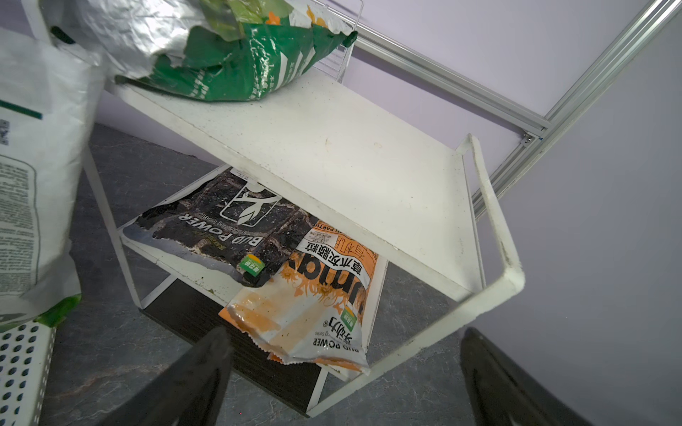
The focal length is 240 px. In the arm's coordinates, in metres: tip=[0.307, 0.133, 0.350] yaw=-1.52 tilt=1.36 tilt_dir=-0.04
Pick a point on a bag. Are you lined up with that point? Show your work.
Bag: at (299, 315)
Spot straight below the gripper: (344, 343)
Offset right in the image ≈ 0.004 m
Offset up in the image ≈ 0.073 m
Image right, in the arm's axes = (cos(yaw), sin(yaw)) = (cos(-1.52), sin(-1.52)) = (0.051, -0.999)
Image up, in the arm's axes = (-sin(yaw), cos(yaw)) = (0.999, 0.051)
Move = offset right · image right + offset up · image up = 0.004 · (0.051, -0.999) + 0.073 · (0.999, 0.051) = (0.073, 0.000) m
Target = tip + move = (0.307, 0.133) + (0.073, 0.000) = (0.380, 0.133) m
Length of the move = √(0.073² + 0.000²) = 0.073 m
Lined up (within 0.02 m)? 0.073 ≥ 0.02, so no
